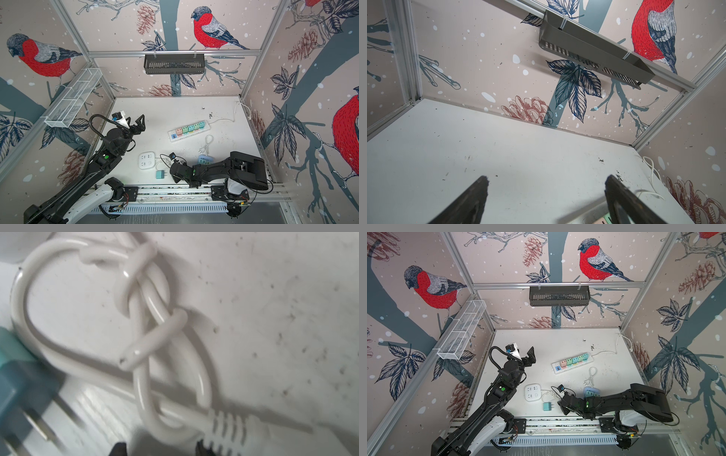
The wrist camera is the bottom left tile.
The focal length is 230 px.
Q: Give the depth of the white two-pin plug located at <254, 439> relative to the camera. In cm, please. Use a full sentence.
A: Measured from the camera, the white two-pin plug located at <254, 439> is 8.2 cm away.
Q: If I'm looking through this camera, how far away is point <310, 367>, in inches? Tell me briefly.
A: Point <310, 367> lies at roughly 4.1 in from the camera.
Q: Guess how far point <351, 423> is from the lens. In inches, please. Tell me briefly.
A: Point <351, 423> has a depth from the camera of 3.9 in.
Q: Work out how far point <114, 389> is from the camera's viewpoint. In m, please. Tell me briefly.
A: Point <114, 389> is at a depth of 0.103 m.
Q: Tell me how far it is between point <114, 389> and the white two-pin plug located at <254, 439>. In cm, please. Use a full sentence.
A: Measured in 3D, the distance from point <114, 389> to the white two-pin plug located at <254, 439> is 5.8 cm.
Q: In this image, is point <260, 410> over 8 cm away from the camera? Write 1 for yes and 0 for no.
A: 1
